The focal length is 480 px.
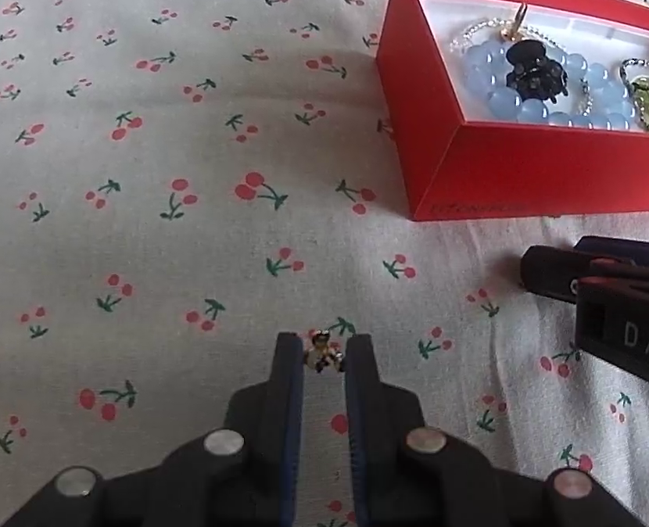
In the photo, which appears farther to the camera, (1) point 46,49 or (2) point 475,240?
(1) point 46,49

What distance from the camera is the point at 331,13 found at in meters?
0.22

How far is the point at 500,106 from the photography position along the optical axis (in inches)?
6.05

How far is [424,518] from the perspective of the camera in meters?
0.07

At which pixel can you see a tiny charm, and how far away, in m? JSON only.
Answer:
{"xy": [323, 353], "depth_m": 0.146}

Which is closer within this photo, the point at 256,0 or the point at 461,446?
the point at 461,446

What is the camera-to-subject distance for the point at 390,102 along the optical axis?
197 millimetres

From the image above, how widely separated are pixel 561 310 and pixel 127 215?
16.5 centimetres

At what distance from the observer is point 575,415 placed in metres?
0.15

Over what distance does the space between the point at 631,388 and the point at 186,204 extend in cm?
18.4

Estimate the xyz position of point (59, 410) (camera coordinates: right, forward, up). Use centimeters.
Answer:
(-8.5, 13.3, -4.9)

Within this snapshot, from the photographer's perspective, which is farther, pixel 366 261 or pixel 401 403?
pixel 366 261

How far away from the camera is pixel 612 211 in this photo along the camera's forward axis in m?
0.19

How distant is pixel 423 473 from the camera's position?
0.239 feet

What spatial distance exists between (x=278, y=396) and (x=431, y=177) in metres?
0.10

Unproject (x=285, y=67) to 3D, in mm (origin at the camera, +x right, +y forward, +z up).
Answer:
(-17, 200, 86)

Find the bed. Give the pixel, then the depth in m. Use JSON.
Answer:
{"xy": [27, 127], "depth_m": 0.177}

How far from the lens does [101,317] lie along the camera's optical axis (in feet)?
0.48

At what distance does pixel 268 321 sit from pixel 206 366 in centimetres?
2.4
